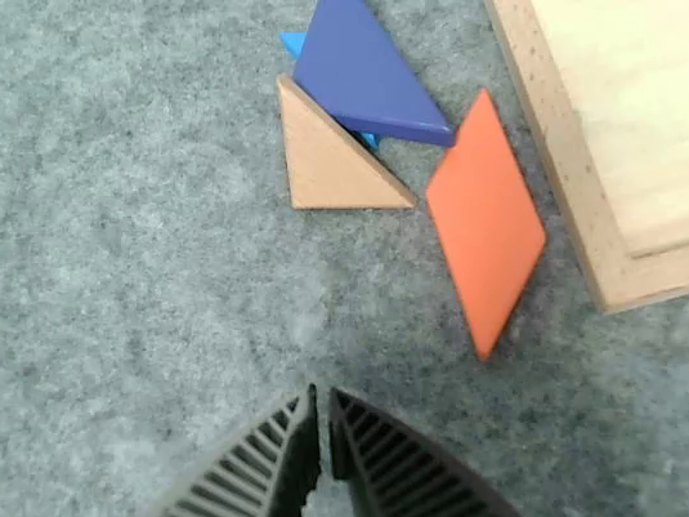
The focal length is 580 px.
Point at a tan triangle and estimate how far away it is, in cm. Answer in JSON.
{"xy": [332, 165], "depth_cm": 14.7}
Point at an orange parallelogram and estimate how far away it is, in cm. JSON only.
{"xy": [487, 239], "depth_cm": 14.0}
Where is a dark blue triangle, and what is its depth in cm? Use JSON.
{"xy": [366, 71], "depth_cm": 15.6}
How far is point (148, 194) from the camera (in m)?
0.162
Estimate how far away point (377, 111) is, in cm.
15.3
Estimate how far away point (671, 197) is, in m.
0.137
